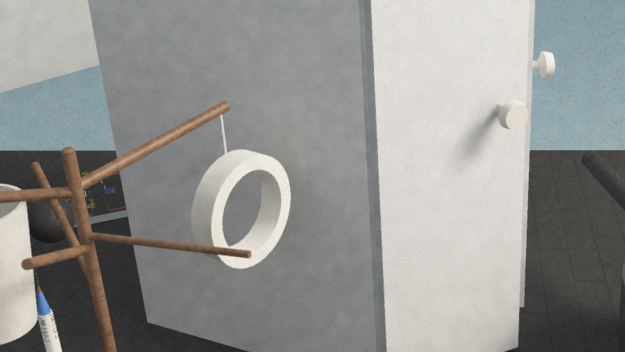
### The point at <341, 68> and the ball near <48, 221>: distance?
11.1 in

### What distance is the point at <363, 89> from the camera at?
29.5 in

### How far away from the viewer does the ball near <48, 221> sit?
28.7 in

